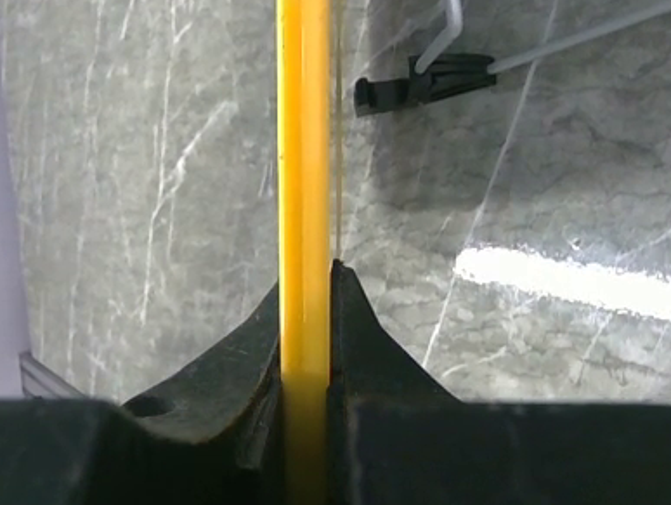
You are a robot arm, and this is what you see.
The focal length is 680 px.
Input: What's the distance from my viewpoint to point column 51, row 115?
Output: That's 68.9 cm.
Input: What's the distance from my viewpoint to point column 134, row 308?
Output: That's 62.2 cm.
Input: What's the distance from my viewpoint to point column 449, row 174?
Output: That's 33.4 cm.
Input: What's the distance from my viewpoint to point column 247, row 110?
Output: That's 44.5 cm.
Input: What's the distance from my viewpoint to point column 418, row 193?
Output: That's 35.1 cm.
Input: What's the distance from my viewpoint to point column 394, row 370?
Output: That's 8.9 cm.
